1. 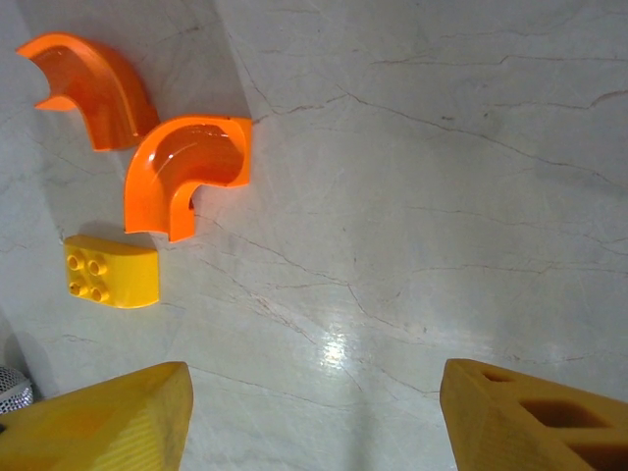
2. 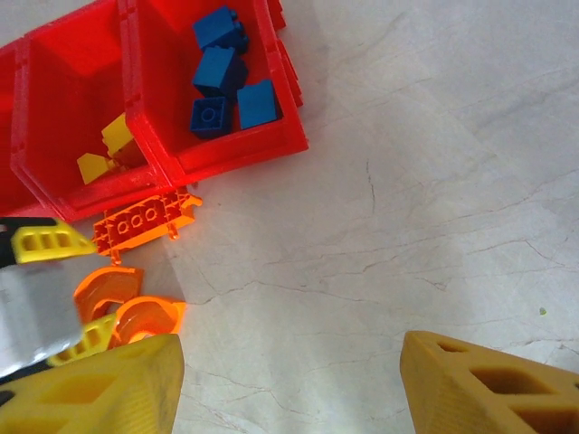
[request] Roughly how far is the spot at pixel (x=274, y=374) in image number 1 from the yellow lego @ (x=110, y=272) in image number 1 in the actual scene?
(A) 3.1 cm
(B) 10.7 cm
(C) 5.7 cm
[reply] B
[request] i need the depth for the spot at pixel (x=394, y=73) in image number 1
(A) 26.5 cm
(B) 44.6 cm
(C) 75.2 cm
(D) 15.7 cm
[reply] D
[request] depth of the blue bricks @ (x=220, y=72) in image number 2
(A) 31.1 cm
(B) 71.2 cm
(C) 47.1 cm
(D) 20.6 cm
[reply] A
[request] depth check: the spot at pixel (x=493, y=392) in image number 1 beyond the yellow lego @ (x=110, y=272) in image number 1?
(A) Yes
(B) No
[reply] B
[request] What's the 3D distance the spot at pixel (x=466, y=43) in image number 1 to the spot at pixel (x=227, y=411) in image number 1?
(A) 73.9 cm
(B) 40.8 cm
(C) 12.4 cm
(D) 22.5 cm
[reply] D
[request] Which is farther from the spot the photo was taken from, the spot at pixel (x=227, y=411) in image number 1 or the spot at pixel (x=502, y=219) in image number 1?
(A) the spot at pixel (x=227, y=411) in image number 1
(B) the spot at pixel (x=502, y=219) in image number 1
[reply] A
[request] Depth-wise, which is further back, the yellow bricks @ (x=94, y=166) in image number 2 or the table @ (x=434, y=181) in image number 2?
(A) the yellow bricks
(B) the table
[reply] A
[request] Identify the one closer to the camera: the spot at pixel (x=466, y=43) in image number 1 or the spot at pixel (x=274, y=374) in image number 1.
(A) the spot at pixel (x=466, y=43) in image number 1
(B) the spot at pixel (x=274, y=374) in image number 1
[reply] A
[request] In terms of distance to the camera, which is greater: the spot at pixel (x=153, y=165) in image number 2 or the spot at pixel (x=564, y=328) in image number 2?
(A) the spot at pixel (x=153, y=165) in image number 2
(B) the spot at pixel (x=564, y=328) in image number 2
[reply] A
